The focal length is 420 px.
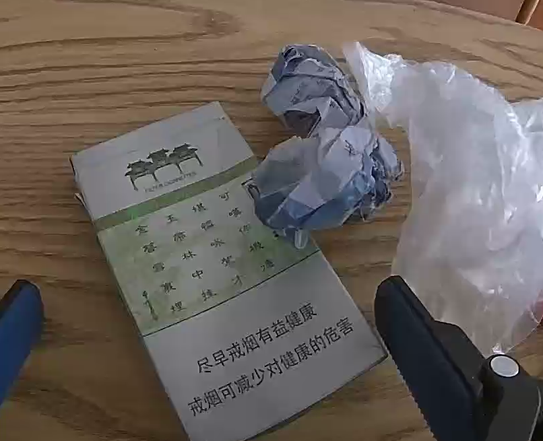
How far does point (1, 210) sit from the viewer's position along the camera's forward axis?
0.121 meters

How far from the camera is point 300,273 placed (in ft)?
0.378

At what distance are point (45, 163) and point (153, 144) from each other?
0.044 m

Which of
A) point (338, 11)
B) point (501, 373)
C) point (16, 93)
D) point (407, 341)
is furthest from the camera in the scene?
point (338, 11)

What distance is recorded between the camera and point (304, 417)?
0.112m

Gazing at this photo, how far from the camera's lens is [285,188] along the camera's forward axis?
0.340 feet

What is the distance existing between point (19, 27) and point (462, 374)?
227mm

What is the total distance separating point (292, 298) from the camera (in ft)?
0.368

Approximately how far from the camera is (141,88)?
0.156 metres

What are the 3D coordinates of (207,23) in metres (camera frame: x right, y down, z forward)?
(-0.029, -0.095, 0.181)

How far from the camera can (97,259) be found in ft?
0.401

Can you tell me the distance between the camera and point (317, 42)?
188 millimetres

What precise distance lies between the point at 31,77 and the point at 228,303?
13.0 centimetres

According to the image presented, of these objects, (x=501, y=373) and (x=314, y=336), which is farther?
(x=314, y=336)

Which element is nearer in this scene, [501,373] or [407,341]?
[501,373]

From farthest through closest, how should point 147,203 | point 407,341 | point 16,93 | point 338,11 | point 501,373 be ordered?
point 338,11, point 16,93, point 147,203, point 407,341, point 501,373

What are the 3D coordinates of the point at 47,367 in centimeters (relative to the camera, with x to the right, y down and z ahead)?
(-6.3, 4.6, 10.3)

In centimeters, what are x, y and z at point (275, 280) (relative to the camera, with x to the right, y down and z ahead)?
(0.1, 1.7, 11.4)

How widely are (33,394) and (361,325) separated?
9.5 cm

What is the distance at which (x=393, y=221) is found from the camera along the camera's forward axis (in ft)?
0.481

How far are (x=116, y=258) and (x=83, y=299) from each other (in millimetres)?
19

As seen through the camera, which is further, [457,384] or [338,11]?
[338,11]

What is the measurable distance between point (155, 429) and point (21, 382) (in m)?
0.042
